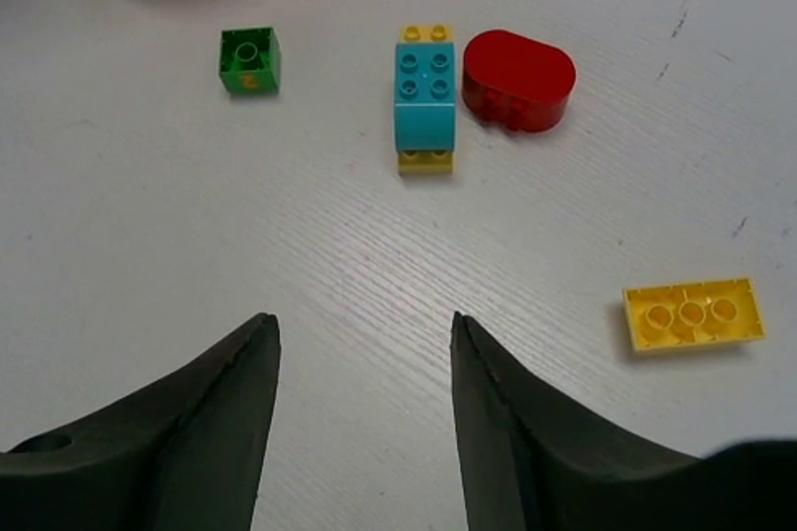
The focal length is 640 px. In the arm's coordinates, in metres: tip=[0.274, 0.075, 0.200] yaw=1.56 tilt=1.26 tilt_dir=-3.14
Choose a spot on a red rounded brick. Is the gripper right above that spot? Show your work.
Red rounded brick: at (519, 80)
Going straight down, the gripper lands at: (396, 424)
Offset right in the image ~ 0.069 m
Offset up in the image ~ 0.179 m
Image right, in the arm's axes = (cos(yaw), sin(yaw)) = (cos(1.56), sin(1.56)) = (0.011, 1.000)
Image up, in the arm's axes = (-sin(yaw), cos(yaw)) = (-1.000, 0.011)
Move = offset right * image right + offset up * image up = 0.069 * (0.011, 1.000) + 0.179 * (-1.000, 0.011) = (-0.178, 0.071) m
New position = tip + move = (0.274, 0.075) + (-0.178, 0.071) = (0.096, 0.146) m
Distance to move = sqrt((-0.178)**2 + 0.071**2) = 0.192 m
Lined up (within 0.02 m)? 0.192 >= 0.02, so no
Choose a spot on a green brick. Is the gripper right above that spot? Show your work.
Green brick: at (249, 61)
Going straight down, the gripper lands at: (396, 424)
Offset right in the image ~ -0.086 m
Offset up in the image ~ 0.206 m
Image right, in the arm's axes = (cos(yaw), sin(yaw)) = (cos(1.56), sin(1.56)) = (0.011, 1.000)
Image up, in the arm's axes = (-sin(yaw), cos(yaw)) = (-1.000, 0.011)
Move = offset right * image right + offset up * image up = -0.086 * (0.011, 1.000) + 0.206 * (-1.000, 0.011) = (-0.207, -0.084) m
New position = tip + move = (0.274, 0.075) + (-0.207, -0.084) = (0.067, -0.009) m
Distance to move = sqrt((-0.207)**2 + (-0.084)**2) = 0.223 m
Lined up (within 0.02 m)? 0.223 >= 0.02, so no
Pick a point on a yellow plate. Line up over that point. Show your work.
Yellow plate: at (693, 313)
Going straight down, the gripper lands at: (396, 424)
Offset right in the image ~ 0.151 m
Offset up in the image ~ 0.053 m
Image right, in the arm's axes = (cos(yaw), sin(yaw)) = (cos(1.56), sin(1.56)) = (0.011, 1.000)
Image up, in the arm's axes = (-sin(yaw), cos(yaw)) = (-1.000, 0.011)
Move = offset right * image right + offset up * image up = 0.151 * (0.011, 1.000) + 0.053 * (-1.000, 0.011) = (-0.051, 0.152) m
New position = tip + move = (0.274, 0.075) + (-0.051, 0.152) = (0.223, 0.227) m
Distance to move = sqrt((-0.051)**2 + 0.152**2) = 0.160 m
Lined up before the move (within 0.02 m)? 0.160 >= 0.02, so no
